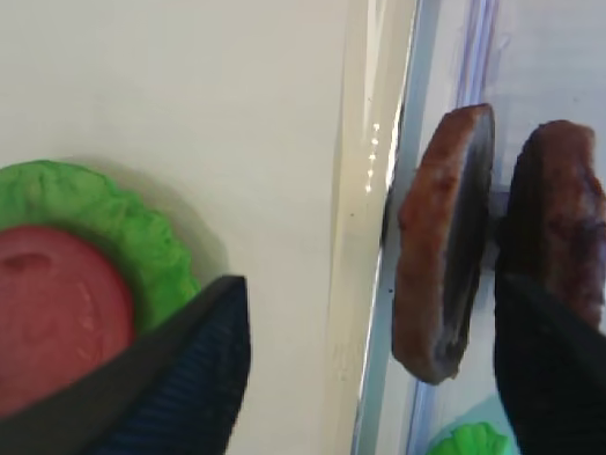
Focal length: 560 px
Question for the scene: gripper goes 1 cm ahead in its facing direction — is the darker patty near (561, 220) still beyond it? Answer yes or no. Yes
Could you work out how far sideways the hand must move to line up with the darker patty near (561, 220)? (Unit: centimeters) 4.8 cm to the right
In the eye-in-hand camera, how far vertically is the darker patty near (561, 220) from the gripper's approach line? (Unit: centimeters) 1.1 cm up
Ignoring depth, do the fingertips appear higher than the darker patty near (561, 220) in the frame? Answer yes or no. No
